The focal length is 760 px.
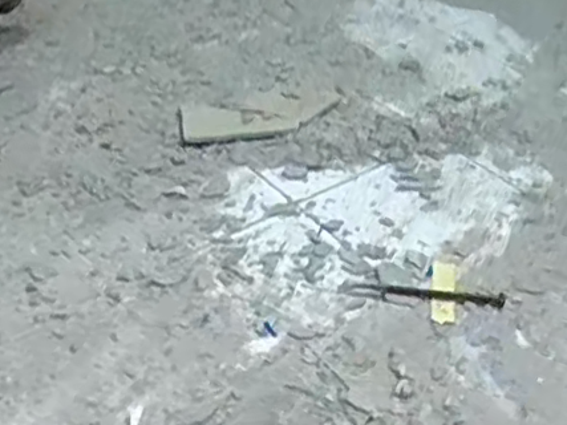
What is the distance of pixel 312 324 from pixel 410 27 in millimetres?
935

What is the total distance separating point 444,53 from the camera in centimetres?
147.9

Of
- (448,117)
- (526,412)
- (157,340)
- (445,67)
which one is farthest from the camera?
(445,67)

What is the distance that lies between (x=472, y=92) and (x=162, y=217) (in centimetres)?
63.9

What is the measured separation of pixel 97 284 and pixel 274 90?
0.55 meters

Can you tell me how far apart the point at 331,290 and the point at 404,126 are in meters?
0.39

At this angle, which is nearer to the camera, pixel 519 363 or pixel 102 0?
pixel 519 363

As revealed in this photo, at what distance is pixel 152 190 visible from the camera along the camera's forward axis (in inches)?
45.38

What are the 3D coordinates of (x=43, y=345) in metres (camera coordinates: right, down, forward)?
(-0.289, 0.161, 0.919)

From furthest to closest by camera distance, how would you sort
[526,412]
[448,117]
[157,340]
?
[448,117] > [157,340] > [526,412]

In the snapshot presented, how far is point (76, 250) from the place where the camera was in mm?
1054

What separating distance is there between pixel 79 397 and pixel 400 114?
720 millimetres

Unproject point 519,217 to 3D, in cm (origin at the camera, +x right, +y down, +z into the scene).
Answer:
(34.2, 0.7, 108.9)

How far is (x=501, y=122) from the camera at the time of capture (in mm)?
1291

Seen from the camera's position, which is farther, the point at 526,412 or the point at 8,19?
the point at 8,19

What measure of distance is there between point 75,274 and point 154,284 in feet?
0.37

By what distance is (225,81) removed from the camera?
1416 mm

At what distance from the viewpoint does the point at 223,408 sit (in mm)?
835

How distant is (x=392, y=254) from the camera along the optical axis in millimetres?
1019

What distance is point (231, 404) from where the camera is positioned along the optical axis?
838 millimetres

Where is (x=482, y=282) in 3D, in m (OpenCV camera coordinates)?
(0.256, 0.090, 0.968)

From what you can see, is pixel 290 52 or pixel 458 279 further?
pixel 290 52

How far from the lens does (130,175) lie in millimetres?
1185
